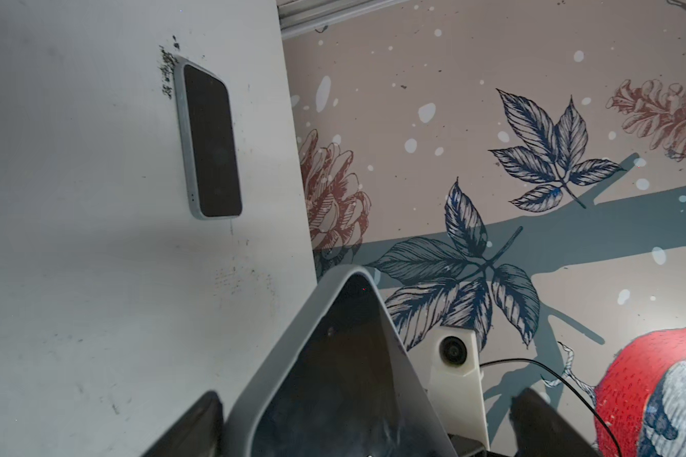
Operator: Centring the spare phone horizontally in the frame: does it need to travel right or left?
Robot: Right.
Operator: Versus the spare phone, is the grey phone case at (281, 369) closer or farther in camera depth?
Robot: Closer.
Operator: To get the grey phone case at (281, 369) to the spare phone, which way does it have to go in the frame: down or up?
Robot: Up.
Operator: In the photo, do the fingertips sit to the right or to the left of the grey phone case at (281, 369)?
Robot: Right.
